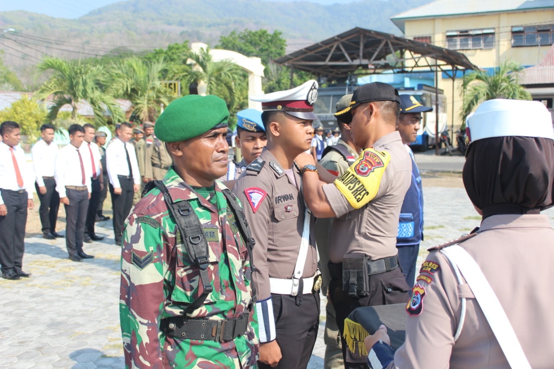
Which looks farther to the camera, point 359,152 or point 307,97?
point 359,152

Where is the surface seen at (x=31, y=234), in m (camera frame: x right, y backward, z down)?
(-4.74, -9.31, 0.96)

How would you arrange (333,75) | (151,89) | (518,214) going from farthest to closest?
(333,75), (151,89), (518,214)

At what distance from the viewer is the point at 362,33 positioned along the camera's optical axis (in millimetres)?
20781

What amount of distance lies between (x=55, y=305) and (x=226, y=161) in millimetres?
4284

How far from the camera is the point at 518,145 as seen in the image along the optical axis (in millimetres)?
1416

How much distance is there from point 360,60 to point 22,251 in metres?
16.9

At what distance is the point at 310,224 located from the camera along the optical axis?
2693 mm

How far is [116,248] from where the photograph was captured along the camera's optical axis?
26.7ft

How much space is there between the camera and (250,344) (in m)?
2.08

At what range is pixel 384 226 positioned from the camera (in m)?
2.68

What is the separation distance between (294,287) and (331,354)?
3.54 ft

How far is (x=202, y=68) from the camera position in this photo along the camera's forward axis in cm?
1587

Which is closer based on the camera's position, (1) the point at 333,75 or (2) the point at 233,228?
(2) the point at 233,228

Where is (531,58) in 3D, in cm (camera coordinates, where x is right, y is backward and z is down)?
(1793, -3394, -890)

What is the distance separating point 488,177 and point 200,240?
1.02 meters

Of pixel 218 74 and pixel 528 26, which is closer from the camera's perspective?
pixel 218 74

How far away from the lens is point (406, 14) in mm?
35594

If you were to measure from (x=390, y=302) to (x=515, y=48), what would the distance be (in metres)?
36.7

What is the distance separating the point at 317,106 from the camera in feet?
75.7

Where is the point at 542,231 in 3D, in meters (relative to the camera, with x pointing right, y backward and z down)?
(0.81, -1.46, 0.14)

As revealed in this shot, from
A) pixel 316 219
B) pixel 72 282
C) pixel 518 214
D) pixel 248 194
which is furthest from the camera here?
pixel 72 282

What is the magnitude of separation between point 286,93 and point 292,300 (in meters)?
1.12
